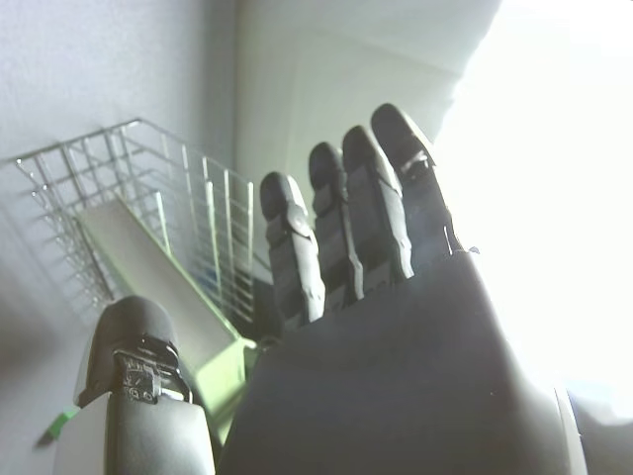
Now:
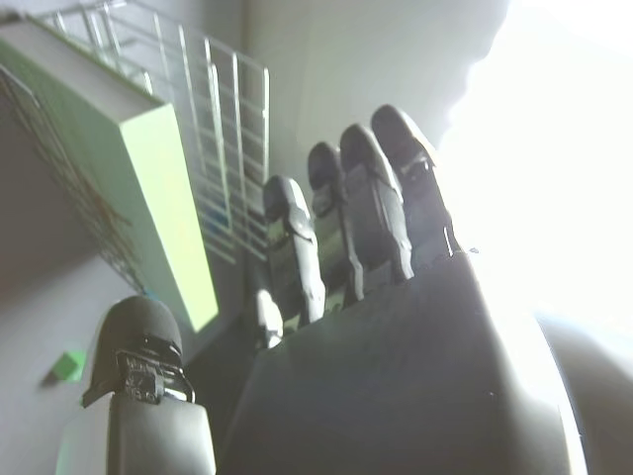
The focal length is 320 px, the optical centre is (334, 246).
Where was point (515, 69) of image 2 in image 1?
[455, 163]
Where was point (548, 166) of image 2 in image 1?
[492, 237]
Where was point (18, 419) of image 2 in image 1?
out of view
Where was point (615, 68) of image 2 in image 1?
[534, 163]
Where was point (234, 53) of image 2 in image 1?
[226, 170]
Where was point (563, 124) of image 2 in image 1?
[499, 204]
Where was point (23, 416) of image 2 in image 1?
out of view
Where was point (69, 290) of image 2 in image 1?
[72, 355]
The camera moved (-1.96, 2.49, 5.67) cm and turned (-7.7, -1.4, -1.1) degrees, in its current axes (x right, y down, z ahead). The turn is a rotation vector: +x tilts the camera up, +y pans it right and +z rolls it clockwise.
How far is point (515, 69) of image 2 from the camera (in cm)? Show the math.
In image 1: (455, 163)
Lens distortion: small
Without the rotation = (455, 163) rotated by (7.7, 1.4, 1.1) degrees = (472, 117)
Shift in y = 117 − 69 = 48 px
Pixels from centre = 117 − 246 = -129 px
Depth = (focal length × move down − pixels from centre × move ahead) ÷ shift = (320 × 2.49 − (-129) × 5.67) ÷ 48 = (796.8 − (-731.43)) ÷ 48 = 1528.23 ÷ 48 = 31.8 cm
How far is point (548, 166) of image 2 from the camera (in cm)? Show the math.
In image 1: (492, 237)
Lens distortion: small
Without the rotation = (492, 237) rotated by (7.7, 1.4, 1.1) degrees = (504, 196)
Shift in x = 504 − 548 = -44 px
Pixels from centre = 504 − 334 = 170 px
Depth = (focal length × move right − pixels from centre × move ahead) ÷ shift = (320 × (-1.96) − 170 × 5.67) ÷ (-44) = (-627.2 − 963.9) ÷ (-44) = -1591.1 ÷ (-44) = 36.2 cm
